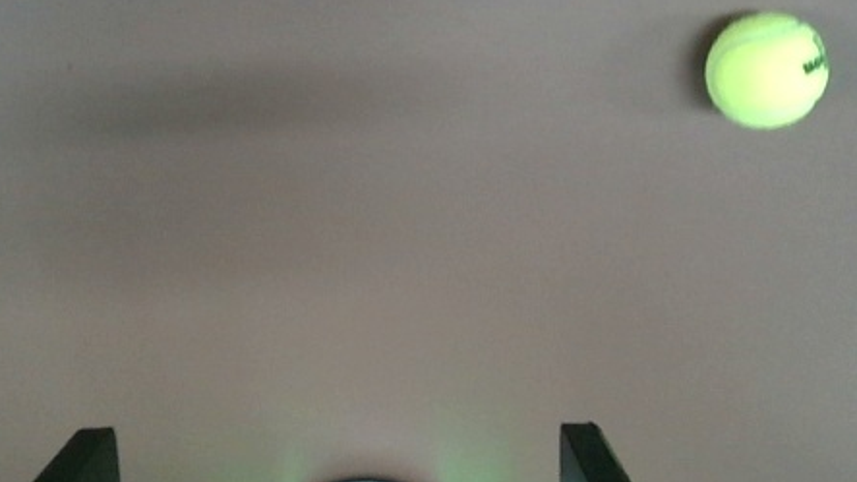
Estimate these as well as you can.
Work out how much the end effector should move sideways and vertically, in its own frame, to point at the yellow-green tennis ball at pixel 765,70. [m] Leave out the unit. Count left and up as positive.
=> (-0.234, 0.083)
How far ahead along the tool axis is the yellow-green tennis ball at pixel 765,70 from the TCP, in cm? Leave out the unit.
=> 28.3
